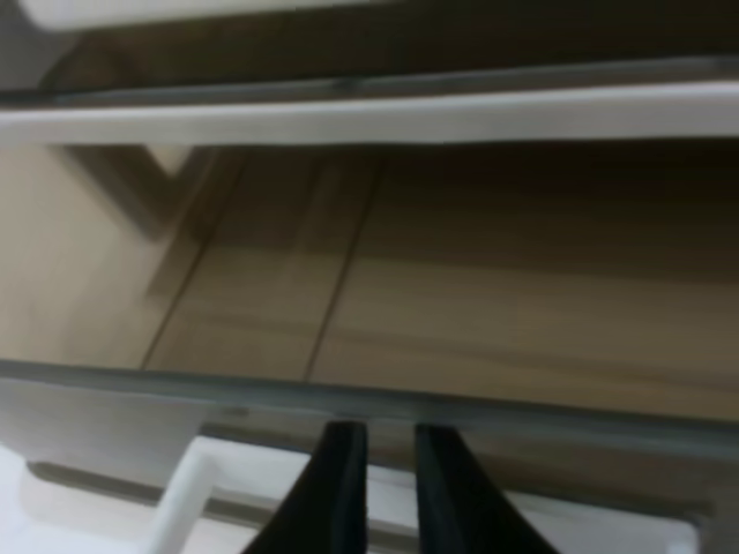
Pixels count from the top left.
sensor-to-spot at (x=540, y=98) distance (meters): 0.117
the spot at (x=336, y=522) vs the spot at (x=415, y=417) nearer: spot at (x=336, y=522)
depth of the spot at (x=427, y=531) (meters): 0.112
lens-to-spot at (x=490, y=514) distance (meters): 0.084
Euclidean the spot at (x=427, y=531)–the spot at (x=490, y=514) (meters): 0.031
the spot at (x=477, y=435) camera distance (meters): 0.112
the spot at (x=605, y=91) depth value (meters): 0.112
the spot at (x=477, y=435) distance from the spot at (x=336, y=522) (meters): 0.036
